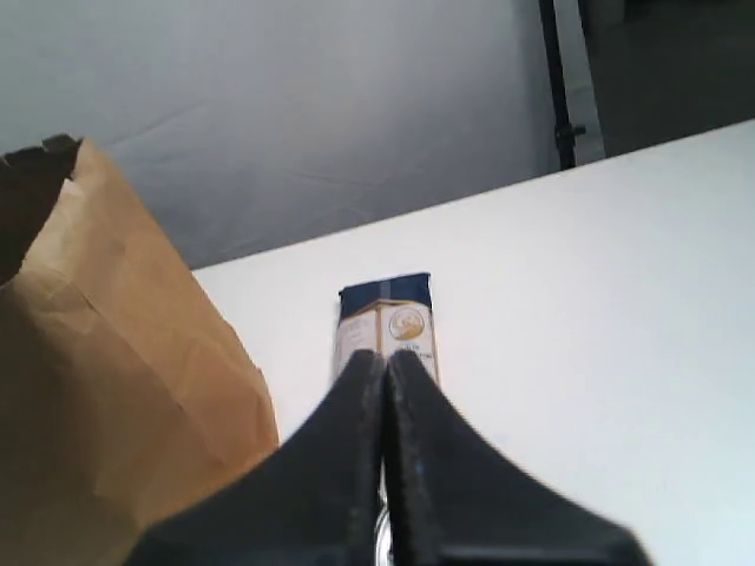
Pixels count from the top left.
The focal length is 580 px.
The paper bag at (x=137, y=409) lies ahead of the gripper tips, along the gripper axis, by 16 centimeters.
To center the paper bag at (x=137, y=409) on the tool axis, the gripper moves 13 centimeters to the left and 11 centimeters down.
